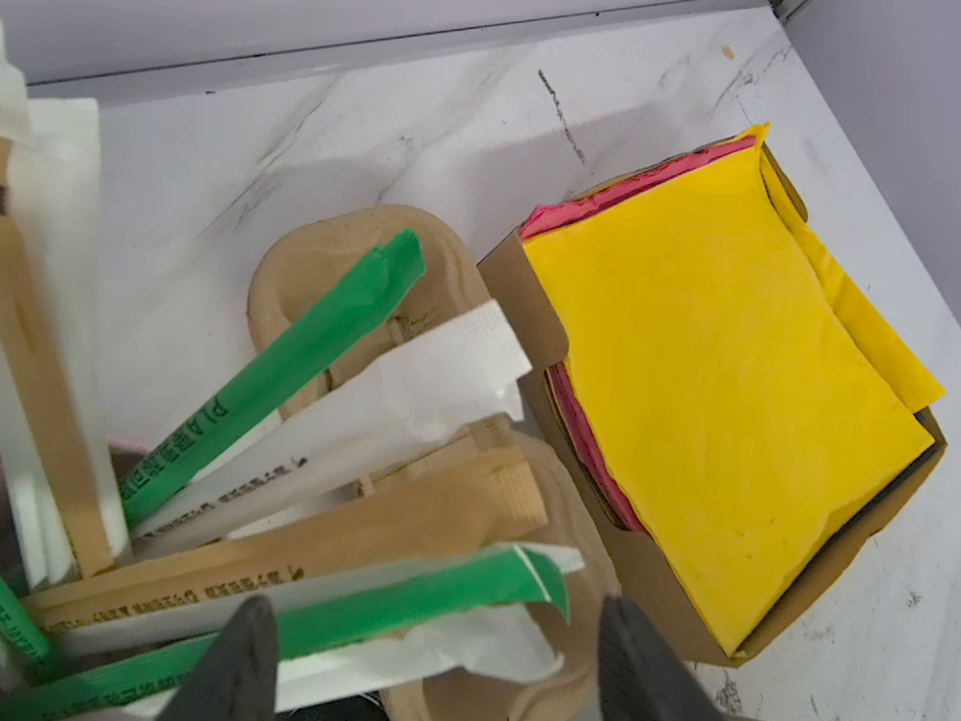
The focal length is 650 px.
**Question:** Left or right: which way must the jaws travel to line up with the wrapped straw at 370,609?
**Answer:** left

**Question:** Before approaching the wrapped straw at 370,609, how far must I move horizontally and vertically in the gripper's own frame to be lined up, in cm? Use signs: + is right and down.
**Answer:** [-1.4, 2.3]

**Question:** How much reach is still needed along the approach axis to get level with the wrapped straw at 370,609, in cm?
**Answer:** 2.2

